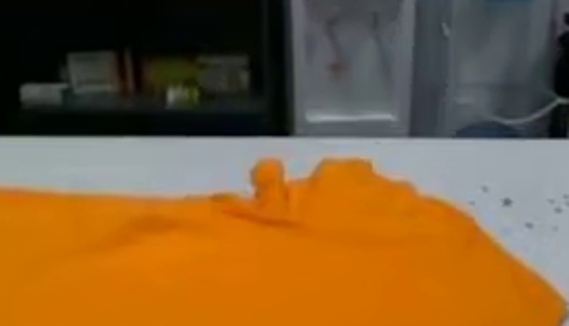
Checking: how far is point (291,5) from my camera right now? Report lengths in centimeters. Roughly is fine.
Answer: Somewhere near 168 centimeters.
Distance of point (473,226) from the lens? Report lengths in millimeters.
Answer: 507 millimeters, roughly.
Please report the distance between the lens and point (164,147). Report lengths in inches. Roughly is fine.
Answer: It's 28 inches away.
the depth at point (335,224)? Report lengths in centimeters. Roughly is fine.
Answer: The camera is 52 centimeters from point (335,224).
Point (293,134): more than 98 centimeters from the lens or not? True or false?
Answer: true
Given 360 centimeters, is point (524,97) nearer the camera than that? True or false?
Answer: true
